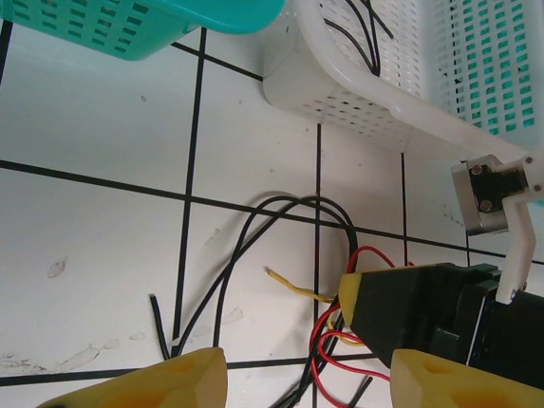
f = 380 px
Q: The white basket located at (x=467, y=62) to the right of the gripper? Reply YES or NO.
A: YES
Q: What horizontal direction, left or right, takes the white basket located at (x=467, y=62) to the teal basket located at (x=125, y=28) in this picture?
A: left
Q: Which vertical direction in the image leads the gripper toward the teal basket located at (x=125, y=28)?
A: up
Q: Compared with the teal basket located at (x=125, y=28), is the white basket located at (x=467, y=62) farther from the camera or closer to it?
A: farther
